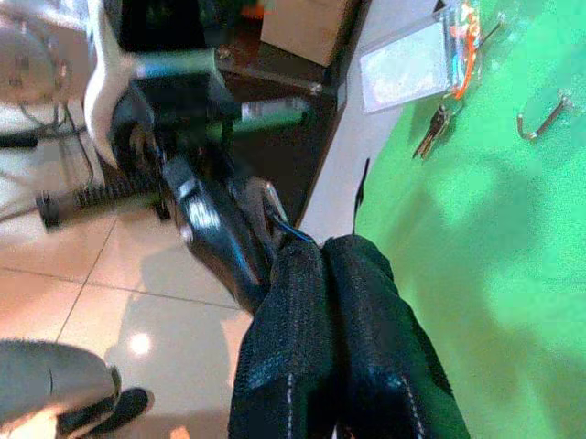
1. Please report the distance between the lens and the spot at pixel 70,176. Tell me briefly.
The spot at pixel 70,176 appears at a camera distance of 94.4 cm.
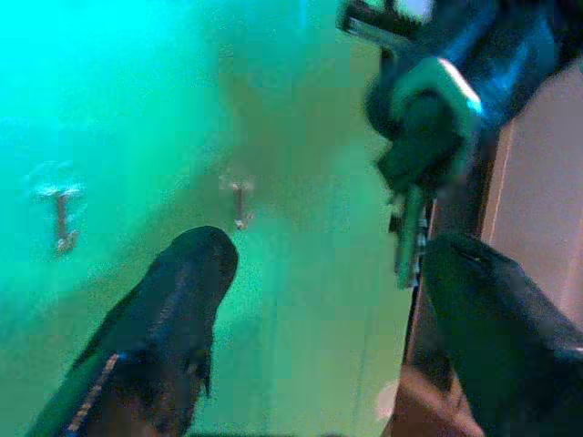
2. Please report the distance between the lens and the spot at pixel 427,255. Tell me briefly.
The spot at pixel 427,255 appears at a camera distance of 9.9 cm.
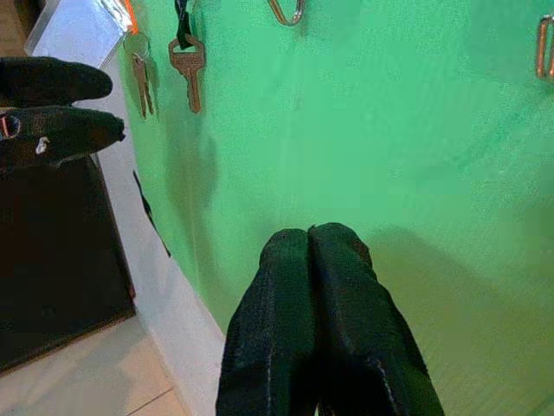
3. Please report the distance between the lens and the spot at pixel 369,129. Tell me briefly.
The spot at pixel 369,129 appears at a camera distance of 12.3 cm.
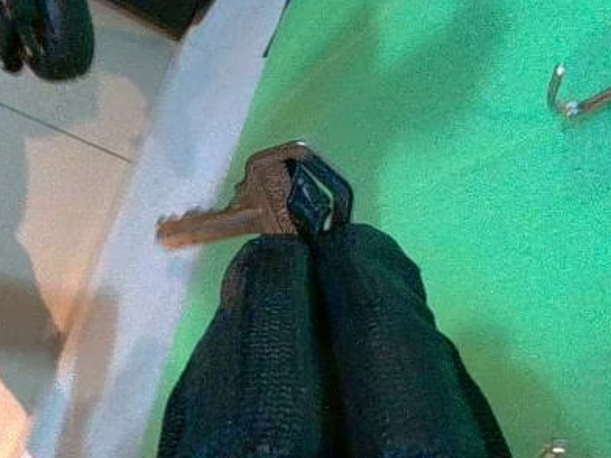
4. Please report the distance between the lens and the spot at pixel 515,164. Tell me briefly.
The spot at pixel 515,164 appears at a camera distance of 18.6 cm.
